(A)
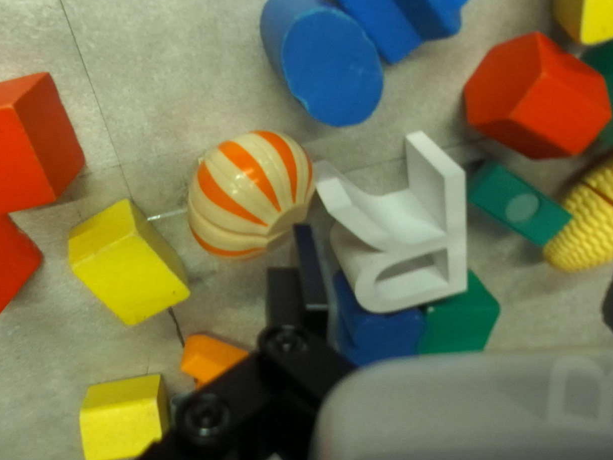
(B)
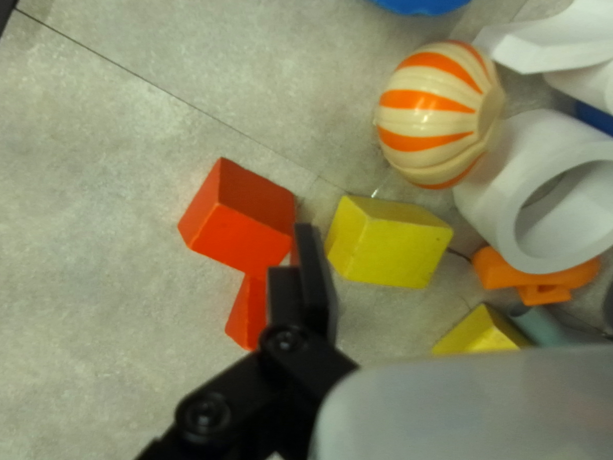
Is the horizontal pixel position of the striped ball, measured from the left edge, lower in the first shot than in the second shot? yes
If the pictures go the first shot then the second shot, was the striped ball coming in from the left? yes
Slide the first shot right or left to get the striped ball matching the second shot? right
